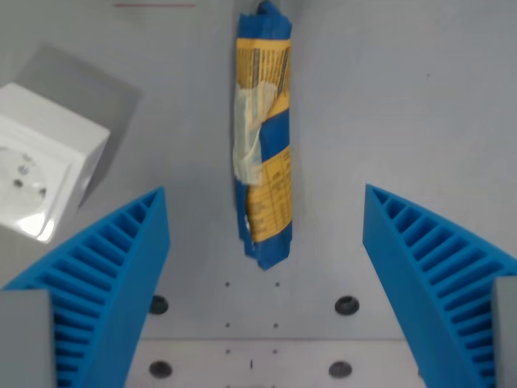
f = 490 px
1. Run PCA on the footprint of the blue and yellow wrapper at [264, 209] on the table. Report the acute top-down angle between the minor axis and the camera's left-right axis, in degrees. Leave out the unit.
2
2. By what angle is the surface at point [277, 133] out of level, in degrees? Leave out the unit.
49
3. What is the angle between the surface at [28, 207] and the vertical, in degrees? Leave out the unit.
48
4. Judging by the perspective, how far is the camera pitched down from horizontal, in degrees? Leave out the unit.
66
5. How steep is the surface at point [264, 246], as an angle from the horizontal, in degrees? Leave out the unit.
23
